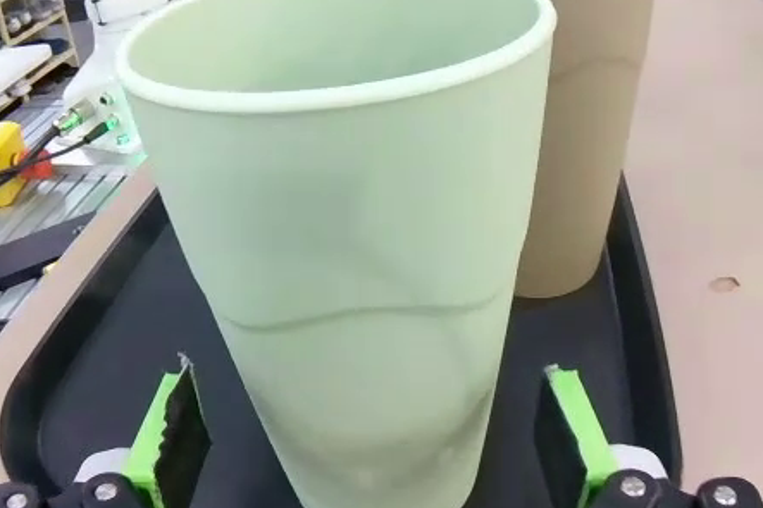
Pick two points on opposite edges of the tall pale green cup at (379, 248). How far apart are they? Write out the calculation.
True size: about 6.8 cm
Edges: (173, 222), (516, 266)
Size in the image = sqrt((516 - 173)^2 + (266 - 222)^2) = 346 px
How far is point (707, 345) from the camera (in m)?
0.238
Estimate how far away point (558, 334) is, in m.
0.248
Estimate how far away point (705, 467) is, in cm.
19.0
